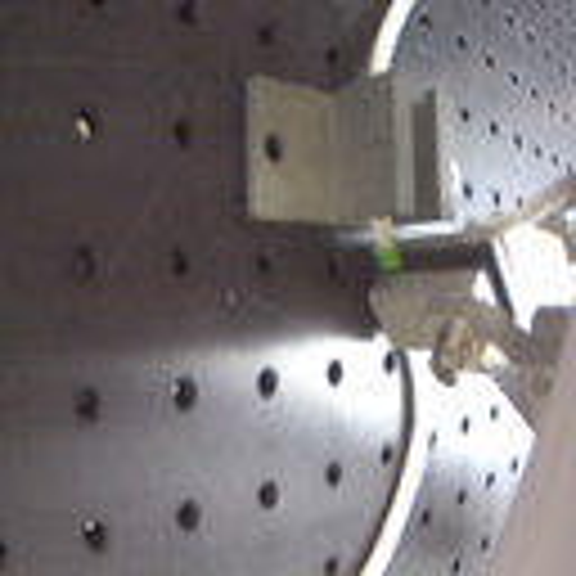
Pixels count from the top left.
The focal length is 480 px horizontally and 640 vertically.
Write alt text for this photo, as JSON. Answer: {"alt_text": "Close-up of grey metal parts on a dark surface with rows of holes, with a pale curved strip running behind them."}
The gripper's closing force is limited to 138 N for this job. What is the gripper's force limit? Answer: The gripper's closing force is limited to 138 N.
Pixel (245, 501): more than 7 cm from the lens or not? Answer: yes
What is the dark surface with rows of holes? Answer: It looks like a metal breadboard or perforated mounting plate.
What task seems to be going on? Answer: A robot or hand-held gripper seems to be working with metal parts on a perforated board.
